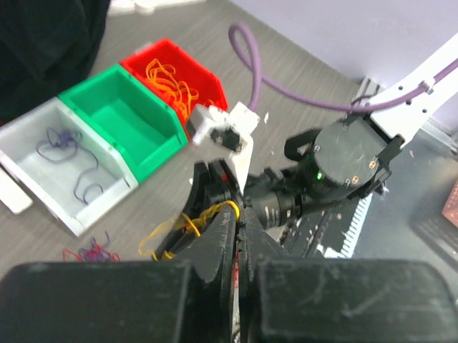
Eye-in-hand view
From one end to the other, the white plastic bin is roughly 7.3 in.
The white plastic bin measures 4.8 in across.
Along the camera's viewing axis, the white plastic bin is 19.6 in out.
